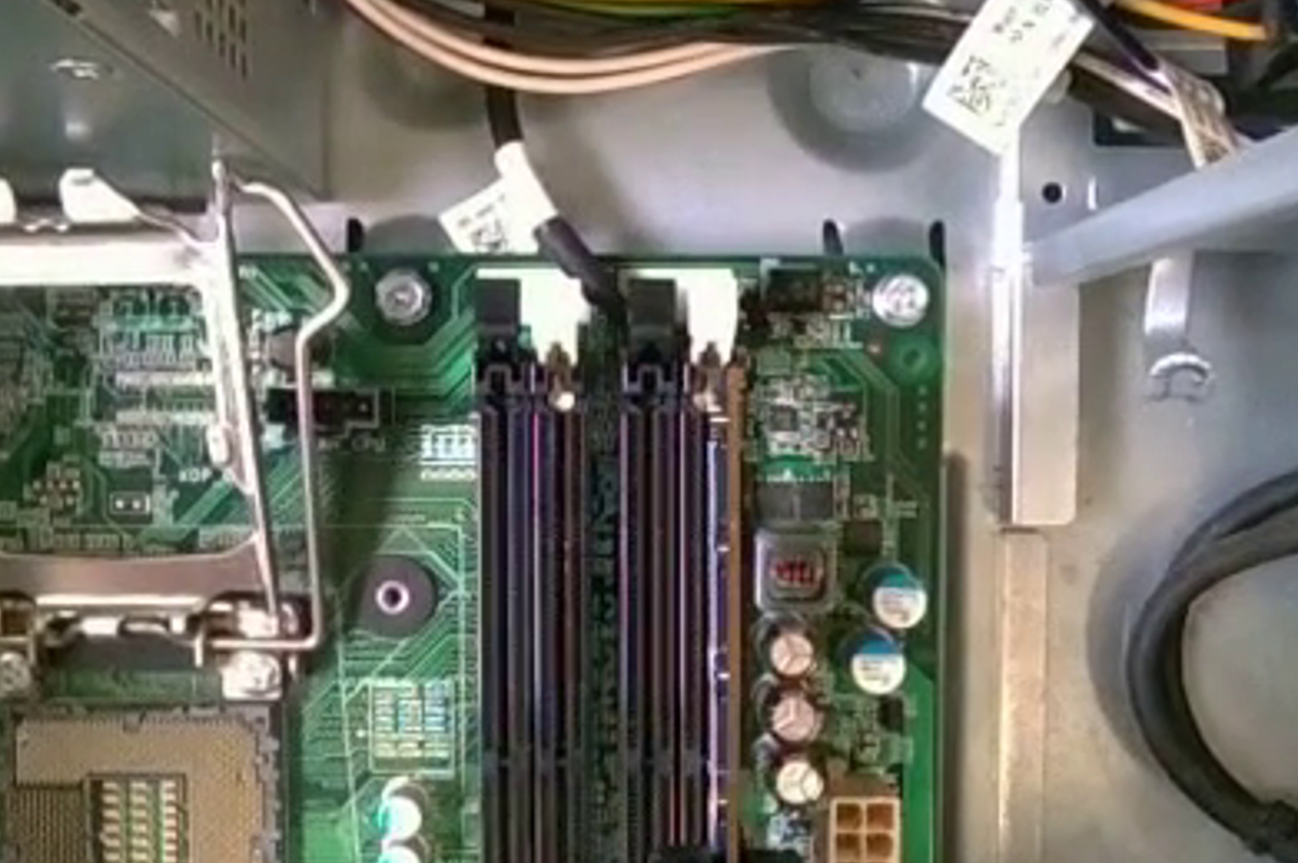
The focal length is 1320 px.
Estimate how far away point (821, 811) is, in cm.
18.5
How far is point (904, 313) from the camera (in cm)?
19.2
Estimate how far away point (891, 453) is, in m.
0.193
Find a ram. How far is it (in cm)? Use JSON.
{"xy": [715, 625], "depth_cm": 18.3}
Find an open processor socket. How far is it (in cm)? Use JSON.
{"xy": [137, 831], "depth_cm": 19.2}
